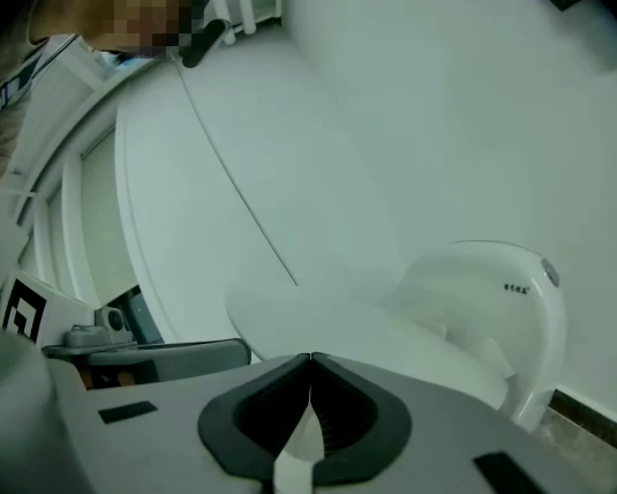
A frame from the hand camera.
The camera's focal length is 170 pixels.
closest to lens, the surface at <329, 181> or the surface at <453, 149>: the surface at <453, 149>
front-most of the surface at <330, 224>, the surface at <445, 225>: the surface at <445, 225>
the surface at <445, 225>–the surface at <330, 224> distance: 56.2 centimeters
farther of the surface at <265, 136> and the surface at <415, 126>: the surface at <265, 136>
real distance the surface at <265, 136> to the surface at <415, 126>: 78.8 centimeters
sensor-to-surface at <365, 163> distance: 98.6 centimeters
the surface at <453, 149> / the surface at <365, 163> distance: 59.4 centimeters
